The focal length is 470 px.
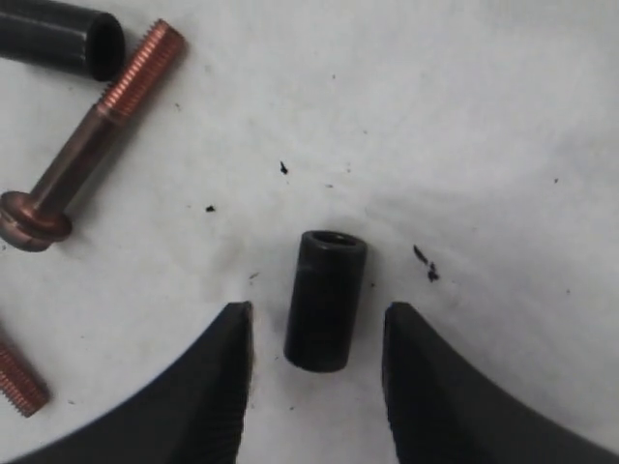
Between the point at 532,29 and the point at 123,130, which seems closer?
the point at 532,29

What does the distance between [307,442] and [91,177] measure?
0.326ft

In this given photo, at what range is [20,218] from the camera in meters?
0.129

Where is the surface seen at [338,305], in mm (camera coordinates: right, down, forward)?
(5, 24, 118)

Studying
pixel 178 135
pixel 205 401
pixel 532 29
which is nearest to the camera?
pixel 205 401

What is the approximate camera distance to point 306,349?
12.1cm

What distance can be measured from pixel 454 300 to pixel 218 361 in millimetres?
65

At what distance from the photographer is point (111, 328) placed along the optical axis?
14.4 centimetres

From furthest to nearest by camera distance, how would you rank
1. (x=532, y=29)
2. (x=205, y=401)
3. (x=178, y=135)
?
(x=178, y=135), (x=532, y=29), (x=205, y=401)

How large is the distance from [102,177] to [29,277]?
4.2 centimetres

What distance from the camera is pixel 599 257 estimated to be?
0.115 meters

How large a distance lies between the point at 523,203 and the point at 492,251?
0.046 feet

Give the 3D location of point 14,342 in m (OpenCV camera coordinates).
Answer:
(-0.098, 0.042, 0.152)

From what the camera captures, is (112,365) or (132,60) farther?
(112,365)

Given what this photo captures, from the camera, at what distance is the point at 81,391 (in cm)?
15.0

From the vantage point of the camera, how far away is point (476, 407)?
2.85 inches

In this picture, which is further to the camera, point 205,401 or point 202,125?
point 202,125

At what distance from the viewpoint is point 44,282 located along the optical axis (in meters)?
0.146

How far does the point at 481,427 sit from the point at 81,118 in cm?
12.6

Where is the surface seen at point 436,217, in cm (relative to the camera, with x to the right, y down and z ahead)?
(3.0, 0.2, 12.0)

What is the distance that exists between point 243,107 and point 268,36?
0.063ft

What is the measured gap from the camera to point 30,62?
0.412 ft

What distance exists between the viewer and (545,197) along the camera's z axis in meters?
0.115
